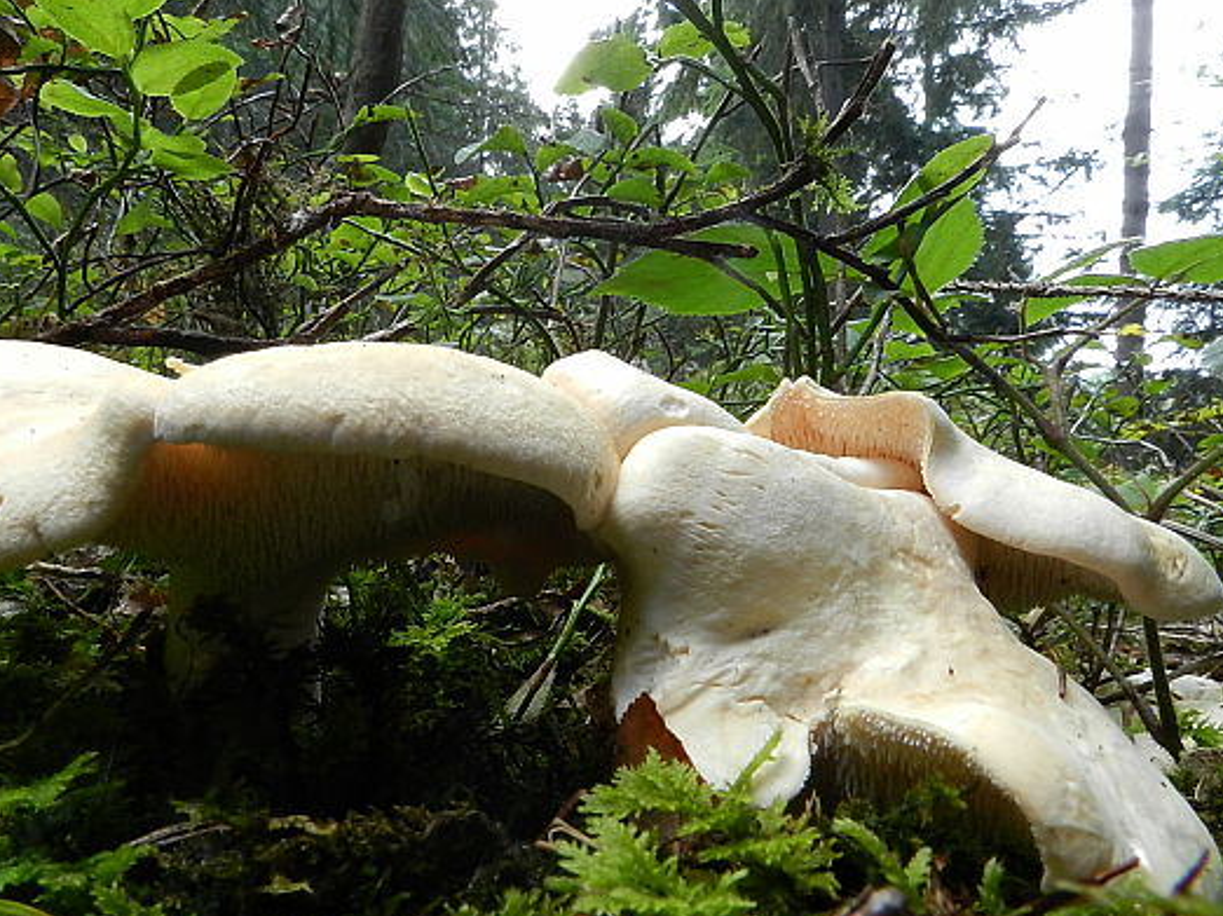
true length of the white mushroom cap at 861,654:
0.097 m
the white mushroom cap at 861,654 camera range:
0.152 m
